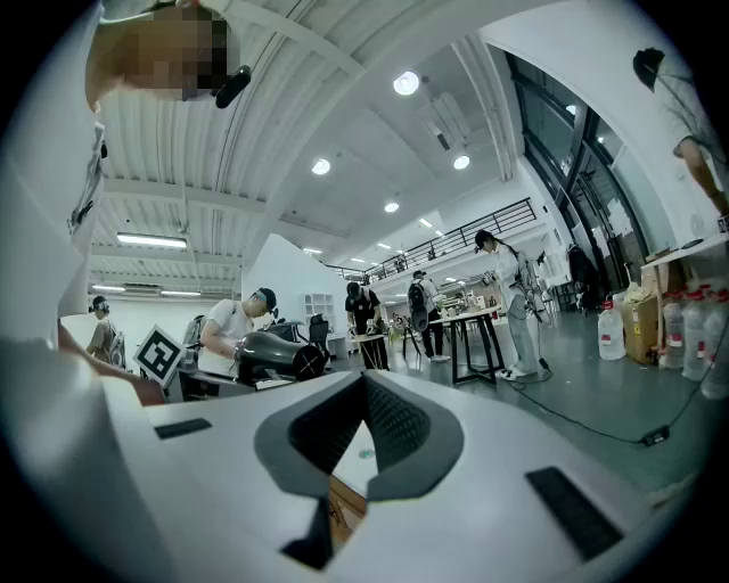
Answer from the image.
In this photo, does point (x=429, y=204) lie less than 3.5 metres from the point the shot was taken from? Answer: no
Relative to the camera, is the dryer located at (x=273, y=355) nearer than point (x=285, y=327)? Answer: yes
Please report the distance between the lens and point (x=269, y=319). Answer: 3.23 metres
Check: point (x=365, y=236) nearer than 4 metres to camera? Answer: no
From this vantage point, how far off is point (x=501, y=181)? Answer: 4.50 metres
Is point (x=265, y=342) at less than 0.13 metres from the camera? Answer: no
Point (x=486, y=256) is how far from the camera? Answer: 5.13 metres
